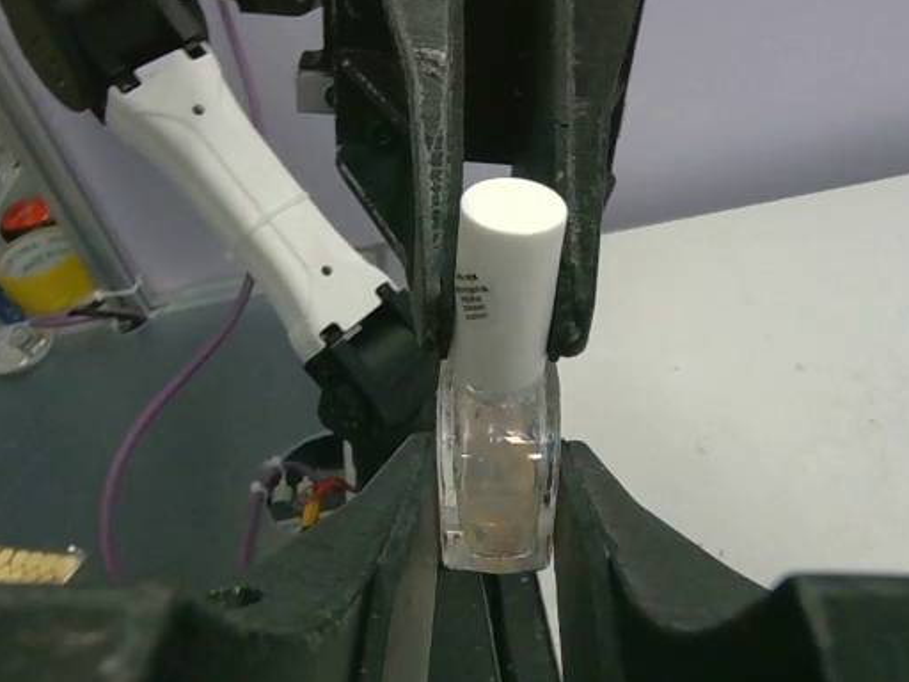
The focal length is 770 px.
**Along whichever side is longest, how long is the white cap near (x=510, y=238)? Reply in plain English.**
It comes to about 0.032 m.

